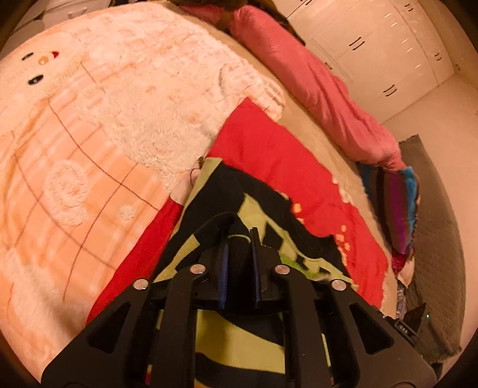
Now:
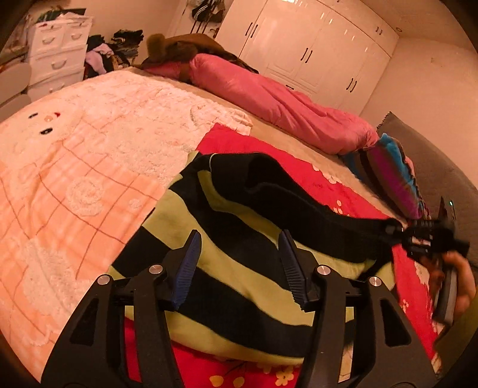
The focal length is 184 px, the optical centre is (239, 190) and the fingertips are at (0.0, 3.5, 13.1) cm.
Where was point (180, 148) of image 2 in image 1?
[196, 128]
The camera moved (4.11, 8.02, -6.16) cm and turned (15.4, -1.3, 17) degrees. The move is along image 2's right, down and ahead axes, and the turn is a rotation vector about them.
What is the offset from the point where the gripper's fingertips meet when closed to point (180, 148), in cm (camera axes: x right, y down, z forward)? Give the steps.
Same point in image 1: (196, 128)
Lens distortion: small
Corrected for the turn = (196, 128) rotated by (-15.4, 1.3, -17) degrees = (194, 193)
Parallax in y = 193 − 148 = 45 px
Pixels from centre = 193 − 190 = 3 px
Depth = (focal length × move down − pixels from centre × move ahead) ÷ parallax = (184 × 8.02 − 3 × (-6.16)) ÷ 45 = (1475.68 − (-18.48)) ÷ 45 = 1494.16 ÷ 45 = 33.2 cm
Right of the camera ≈ -11.1 cm
Down from the camera ≈ -8.0 cm
Offset = (right, down, depth) − fingertips = (-11.1, -8.0, 33.2) − (0.0, 3.5, 13.1) = (-11.1, -11.5, 20.1) cm
Between the fingers? no
